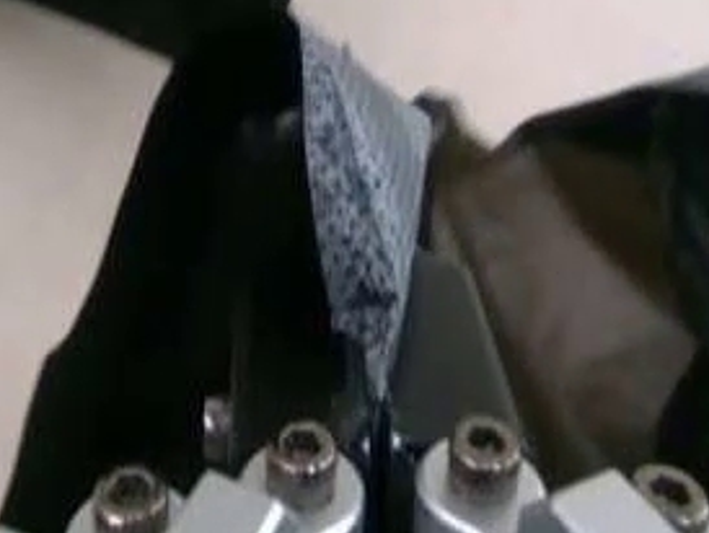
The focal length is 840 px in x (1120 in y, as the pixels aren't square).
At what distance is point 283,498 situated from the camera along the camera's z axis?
9.1 cm

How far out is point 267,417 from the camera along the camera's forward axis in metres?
0.102

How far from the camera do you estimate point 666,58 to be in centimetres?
75.9

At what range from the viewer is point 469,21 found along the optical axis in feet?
1.975

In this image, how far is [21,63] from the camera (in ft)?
1.398

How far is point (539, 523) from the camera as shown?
0.083 meters

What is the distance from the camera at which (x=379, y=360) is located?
0.352 ft
